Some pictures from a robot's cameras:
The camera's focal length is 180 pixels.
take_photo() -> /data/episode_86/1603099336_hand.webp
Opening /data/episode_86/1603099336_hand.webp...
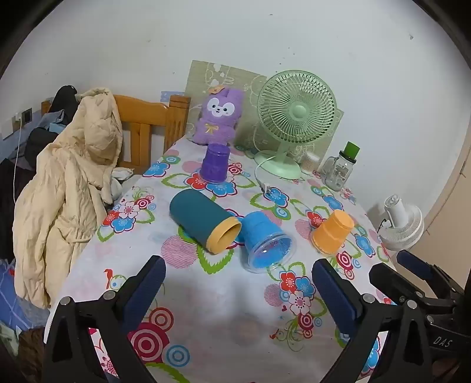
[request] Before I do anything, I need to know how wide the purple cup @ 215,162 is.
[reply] 59 mm.
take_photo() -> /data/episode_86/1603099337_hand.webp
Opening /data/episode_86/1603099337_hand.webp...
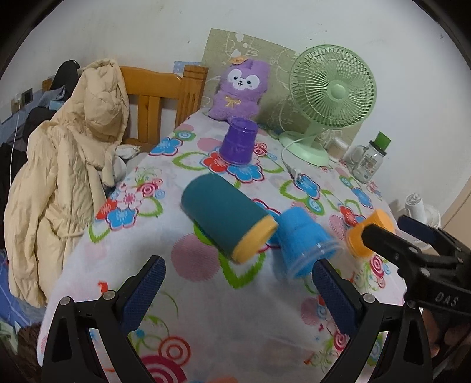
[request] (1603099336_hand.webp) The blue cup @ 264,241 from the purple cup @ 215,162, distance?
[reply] 223 mm.
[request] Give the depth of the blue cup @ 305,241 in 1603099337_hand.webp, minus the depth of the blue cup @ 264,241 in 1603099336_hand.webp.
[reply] -56 mm.
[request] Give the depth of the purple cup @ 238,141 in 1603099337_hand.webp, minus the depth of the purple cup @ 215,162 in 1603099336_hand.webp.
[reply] -78 mm.
